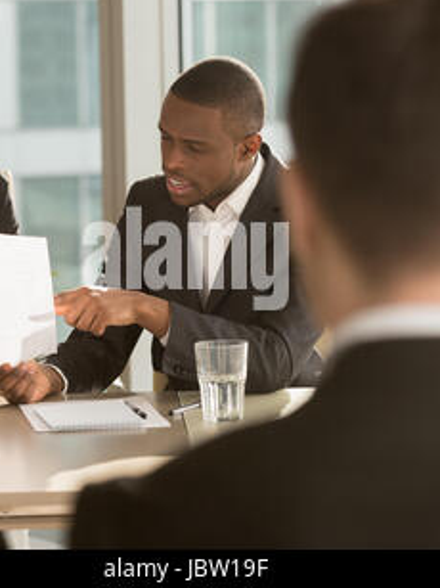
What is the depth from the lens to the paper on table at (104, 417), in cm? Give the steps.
Opposite edges: (25, 417), (160, 413)
Actual size across the view ≈ 25.7 cm
Apparent size = √((160 − 25)² + (417 − 413)²) = 135 px
Focal length ≈ 1120 px
Depth = focal length × actual size / apparent size = 1120 × 25.7 / 135 = 213.2 cm
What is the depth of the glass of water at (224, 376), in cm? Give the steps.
Opposite edges: (220, 339), (220, 422)
Actual size across the view ≈ 15.5 cm
Apparent size = 422 − 339 = 83 px
Depth = focal length × actual size / apparent size = 1120 × 15.5 / 83 = 209.2 cm
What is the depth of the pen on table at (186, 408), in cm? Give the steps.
Opposite edges: (168, 414), (200, 403)
Actual size across the view ≈ 6.5 cm
Apparent size = √((200 − 168)² + (414 − 403)²) = 34 px
Depth = focal length × actual size / apparent size = 1120 × 6.5 / 34 = 214.1 cm
